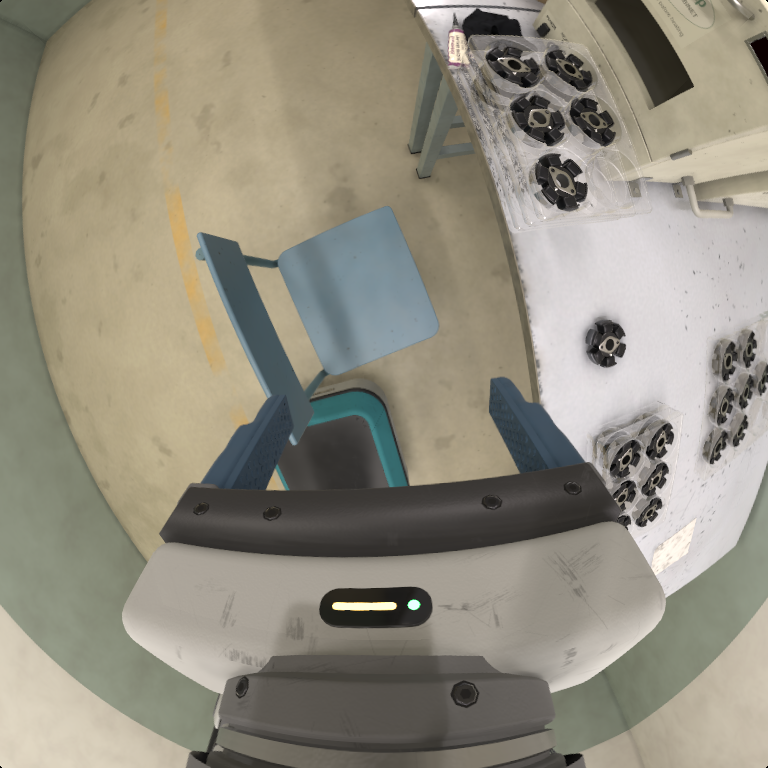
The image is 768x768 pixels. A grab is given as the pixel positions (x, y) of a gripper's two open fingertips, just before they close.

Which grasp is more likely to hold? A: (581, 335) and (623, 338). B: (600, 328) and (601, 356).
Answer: A

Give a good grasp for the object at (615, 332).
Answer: [[595, 371], [609, 313]]

